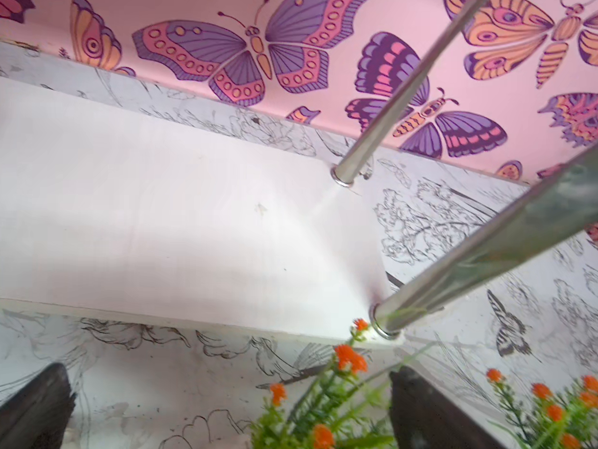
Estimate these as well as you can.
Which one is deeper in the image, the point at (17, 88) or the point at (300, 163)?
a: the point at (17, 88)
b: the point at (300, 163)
b
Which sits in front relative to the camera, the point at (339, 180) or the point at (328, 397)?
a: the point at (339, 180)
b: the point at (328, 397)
b
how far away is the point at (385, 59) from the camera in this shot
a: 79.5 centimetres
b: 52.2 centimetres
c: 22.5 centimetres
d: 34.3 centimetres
b
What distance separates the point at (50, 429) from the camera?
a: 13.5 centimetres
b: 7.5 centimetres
b
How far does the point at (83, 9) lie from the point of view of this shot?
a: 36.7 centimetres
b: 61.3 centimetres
a
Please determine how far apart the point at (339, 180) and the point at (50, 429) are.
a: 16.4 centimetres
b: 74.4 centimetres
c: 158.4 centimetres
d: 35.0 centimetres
d
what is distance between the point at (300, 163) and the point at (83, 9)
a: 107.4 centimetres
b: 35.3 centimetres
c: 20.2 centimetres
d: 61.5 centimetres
b
